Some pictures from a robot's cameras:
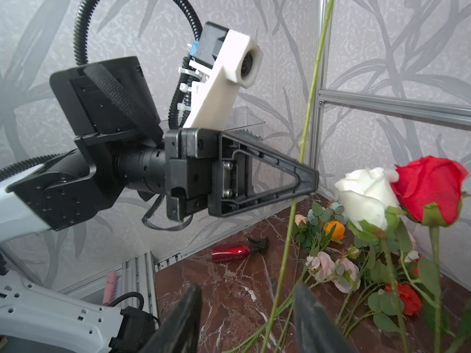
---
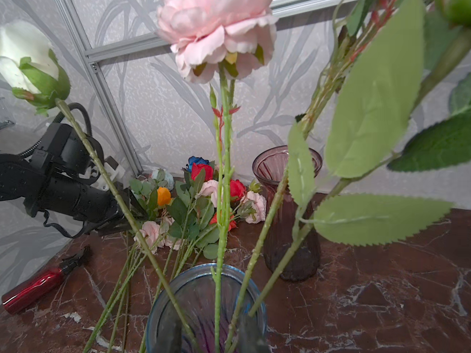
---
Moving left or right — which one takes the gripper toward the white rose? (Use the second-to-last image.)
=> right
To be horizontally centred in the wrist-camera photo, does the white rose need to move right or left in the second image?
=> right
